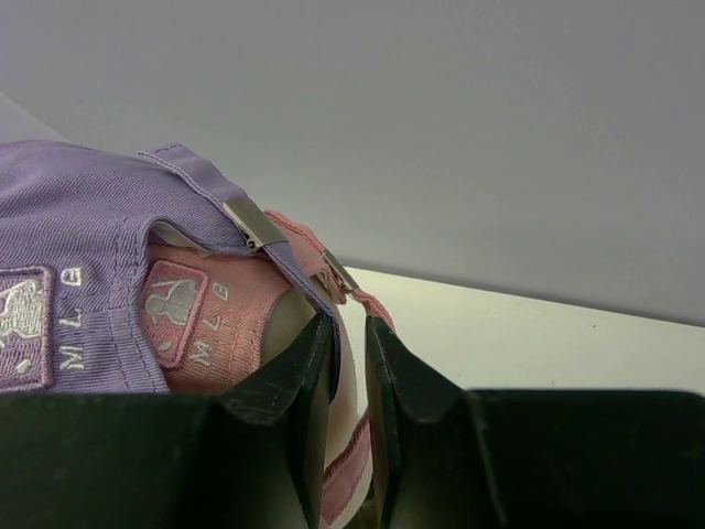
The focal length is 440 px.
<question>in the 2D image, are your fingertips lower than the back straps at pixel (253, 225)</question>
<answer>Yes.</answer>
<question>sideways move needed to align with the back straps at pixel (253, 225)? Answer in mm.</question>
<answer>Something like 27 millimeters left.</answer>
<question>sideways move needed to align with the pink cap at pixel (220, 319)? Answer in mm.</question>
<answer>Something like 33 millimeters left.</answer>
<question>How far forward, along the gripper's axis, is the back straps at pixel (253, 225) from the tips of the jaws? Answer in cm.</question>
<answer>Something like 1.4 centimeters.</answer>
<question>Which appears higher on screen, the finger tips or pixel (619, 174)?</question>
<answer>In the image, pixel (619, 174) appears higher than the finger tips.</answer>
